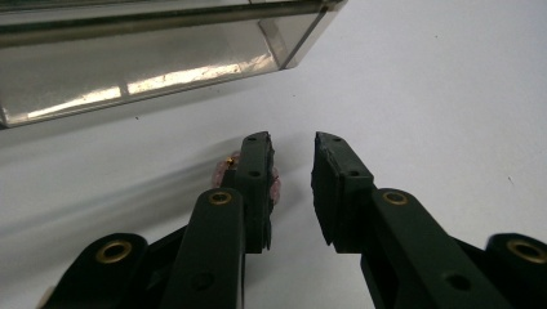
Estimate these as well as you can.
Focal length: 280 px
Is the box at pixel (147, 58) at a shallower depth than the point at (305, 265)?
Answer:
Yes
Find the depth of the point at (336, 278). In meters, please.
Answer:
0.106 meters
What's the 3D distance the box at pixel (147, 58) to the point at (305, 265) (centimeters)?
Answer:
8.6 centimeters
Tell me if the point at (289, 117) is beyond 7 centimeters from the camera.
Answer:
Yes
